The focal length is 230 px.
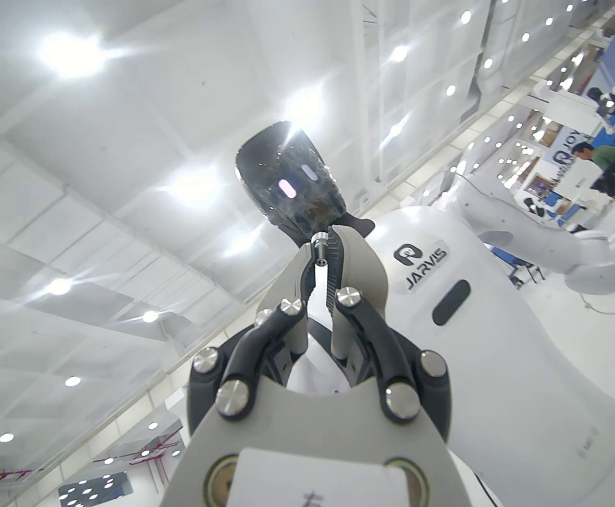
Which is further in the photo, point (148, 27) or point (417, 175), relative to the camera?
point (417, 175)

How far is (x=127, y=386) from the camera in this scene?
513.2 centimetres

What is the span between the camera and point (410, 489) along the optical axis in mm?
43

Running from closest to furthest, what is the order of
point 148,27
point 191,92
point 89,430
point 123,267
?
1. point 148,27
2. point 191,92
3. point 123,267
4. point 89,430

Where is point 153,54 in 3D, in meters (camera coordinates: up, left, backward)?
(1.989, 1.728, -2.264)

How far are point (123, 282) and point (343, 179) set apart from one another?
4.388 meters

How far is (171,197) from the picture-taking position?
3.221m

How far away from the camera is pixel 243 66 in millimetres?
2710

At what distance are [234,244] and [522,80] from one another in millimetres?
7195

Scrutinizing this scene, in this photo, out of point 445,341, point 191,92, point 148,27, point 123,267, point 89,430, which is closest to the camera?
point 445,341

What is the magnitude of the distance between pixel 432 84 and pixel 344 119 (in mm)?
1866

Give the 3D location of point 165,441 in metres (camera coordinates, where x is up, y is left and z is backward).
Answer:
(-5.638, 4.237, -5.951)

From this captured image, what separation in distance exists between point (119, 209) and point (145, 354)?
3516 mm

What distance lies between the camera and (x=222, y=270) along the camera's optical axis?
4440 mm

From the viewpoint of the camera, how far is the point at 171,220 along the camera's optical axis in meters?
3.423

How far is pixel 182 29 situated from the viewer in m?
2.246

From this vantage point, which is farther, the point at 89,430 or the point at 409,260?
the point at 89,430

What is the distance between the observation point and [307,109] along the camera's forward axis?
347.2cm

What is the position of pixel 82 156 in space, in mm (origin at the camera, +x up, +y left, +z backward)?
(1004, 2747, -2488)

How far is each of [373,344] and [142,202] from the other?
390.8 cm

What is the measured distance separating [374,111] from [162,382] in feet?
24.485

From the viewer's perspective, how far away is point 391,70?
12.181 feet

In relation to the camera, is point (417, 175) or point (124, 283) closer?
point (124, 283)
